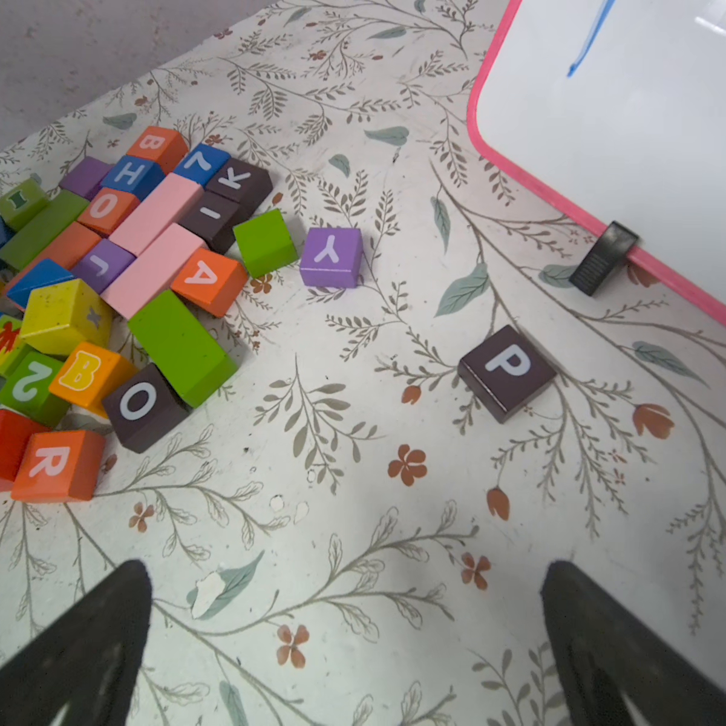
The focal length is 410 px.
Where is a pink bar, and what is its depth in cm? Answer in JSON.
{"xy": [178, 192], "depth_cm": 26.3}
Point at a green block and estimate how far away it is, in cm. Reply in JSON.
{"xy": [190, 356], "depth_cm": 20.6}
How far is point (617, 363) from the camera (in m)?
0.188
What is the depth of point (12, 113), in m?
0.394
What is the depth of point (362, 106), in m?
0.299
